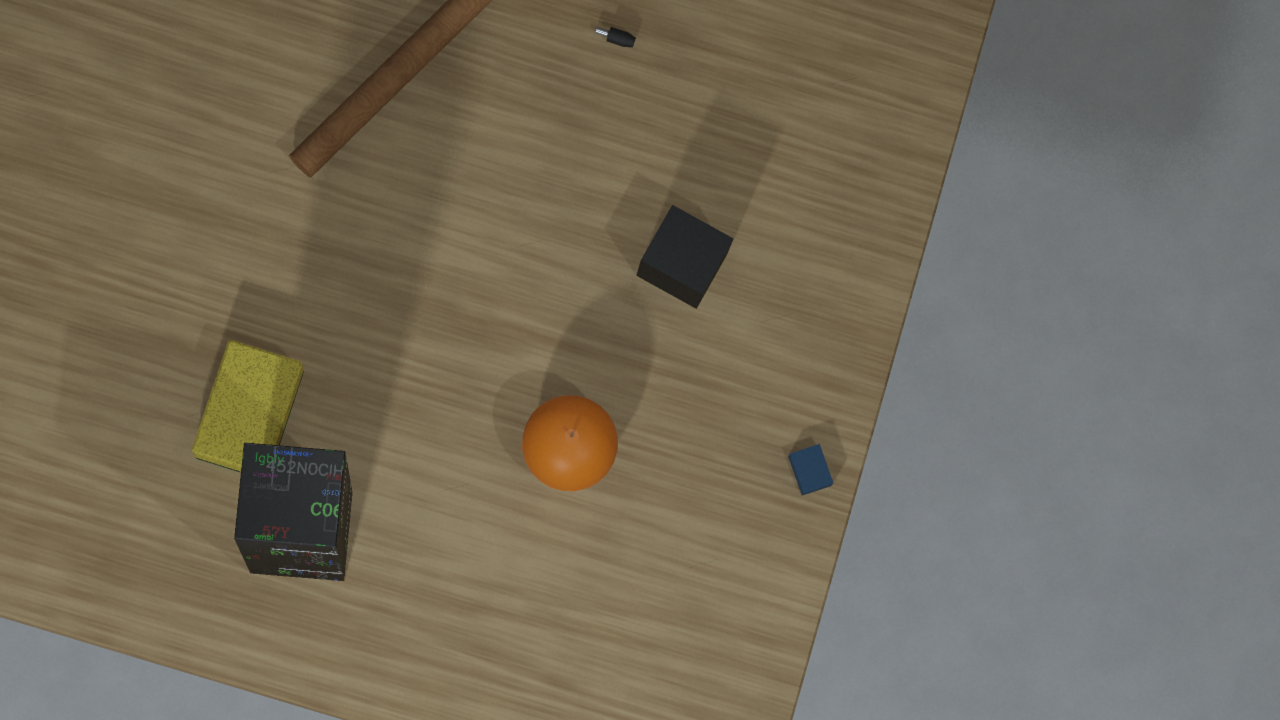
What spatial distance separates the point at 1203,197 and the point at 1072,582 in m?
0.424

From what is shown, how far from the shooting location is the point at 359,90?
249.1cm

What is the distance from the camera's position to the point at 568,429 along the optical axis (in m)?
2.406

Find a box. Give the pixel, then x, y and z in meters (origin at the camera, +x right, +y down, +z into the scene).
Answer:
(294,511), at (-0.243, 0.106, 2.248)

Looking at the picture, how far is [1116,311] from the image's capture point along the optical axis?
325.0 centimetres

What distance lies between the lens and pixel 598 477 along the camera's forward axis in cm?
242.4

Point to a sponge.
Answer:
[246,404]

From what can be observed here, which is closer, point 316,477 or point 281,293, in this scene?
point 316,477

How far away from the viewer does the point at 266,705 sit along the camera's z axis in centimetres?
312.2

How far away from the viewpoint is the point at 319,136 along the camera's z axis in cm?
248.0

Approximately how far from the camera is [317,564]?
2350mm

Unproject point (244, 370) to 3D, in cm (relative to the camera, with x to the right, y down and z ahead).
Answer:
(-30.1, 0.8, 243.4)

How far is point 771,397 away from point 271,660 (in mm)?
435

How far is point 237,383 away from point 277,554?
0.178 meters

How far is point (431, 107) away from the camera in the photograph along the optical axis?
2516 mm

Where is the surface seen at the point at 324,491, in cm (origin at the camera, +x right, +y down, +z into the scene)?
(-22.2, 9.3, 225.2)

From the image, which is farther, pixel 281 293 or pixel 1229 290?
pixel 1229 290

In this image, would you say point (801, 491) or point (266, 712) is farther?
point (266, 712)

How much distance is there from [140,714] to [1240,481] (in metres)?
1.120
